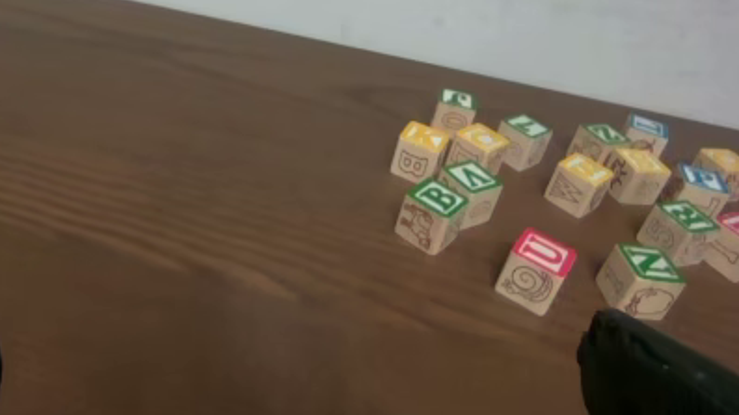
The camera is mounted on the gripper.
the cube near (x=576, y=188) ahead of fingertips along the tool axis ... 284 millimetres
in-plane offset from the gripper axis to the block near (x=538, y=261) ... right 138 millimetres, down 136 millimetres
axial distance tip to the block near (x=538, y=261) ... 193 millimetres
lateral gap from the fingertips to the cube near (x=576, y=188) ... right 199 millimetres
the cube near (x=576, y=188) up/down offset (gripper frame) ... down 145 millimetres
